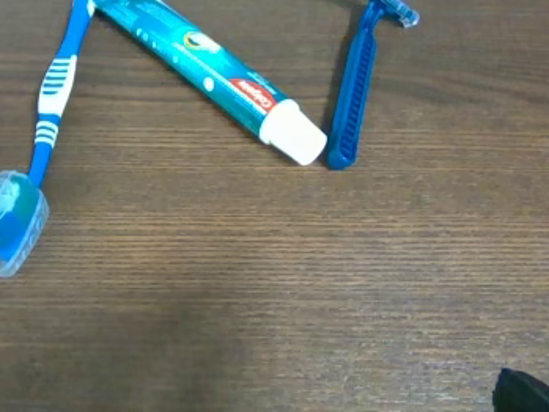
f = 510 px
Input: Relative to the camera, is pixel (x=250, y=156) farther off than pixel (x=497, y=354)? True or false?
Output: True
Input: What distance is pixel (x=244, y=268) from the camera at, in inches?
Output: 8.0 in
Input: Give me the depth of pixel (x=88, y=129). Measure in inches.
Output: 9.0 in
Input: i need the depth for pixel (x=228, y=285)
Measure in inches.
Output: 7.8 in
